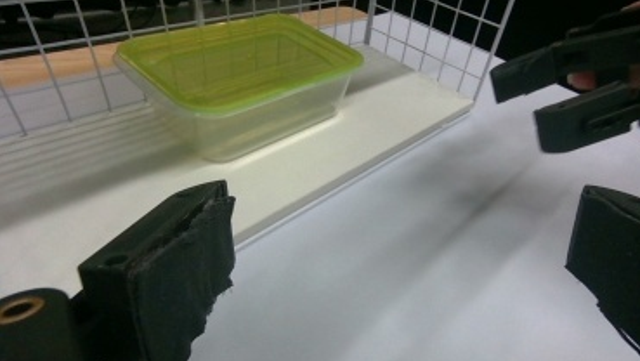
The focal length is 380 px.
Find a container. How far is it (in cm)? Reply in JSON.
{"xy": [238, 75], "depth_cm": 32.1}
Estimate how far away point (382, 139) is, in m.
0.309
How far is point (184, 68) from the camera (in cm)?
29.4
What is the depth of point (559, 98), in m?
0.462
